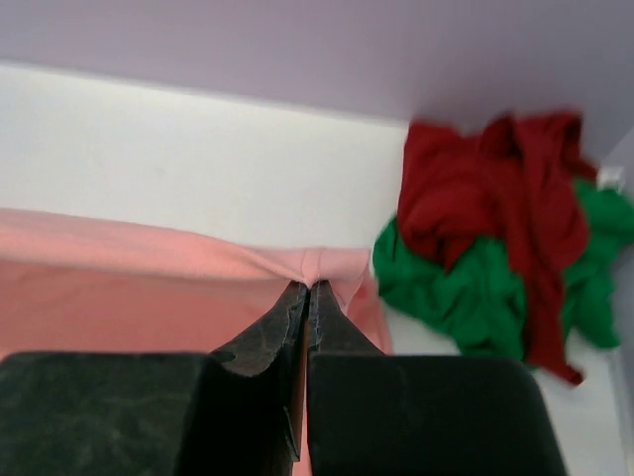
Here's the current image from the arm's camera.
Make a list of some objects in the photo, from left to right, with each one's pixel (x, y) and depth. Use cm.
- green cloth: [480, 303], 34.0 cm
- red cloth: [509, 181], 34.5 cm

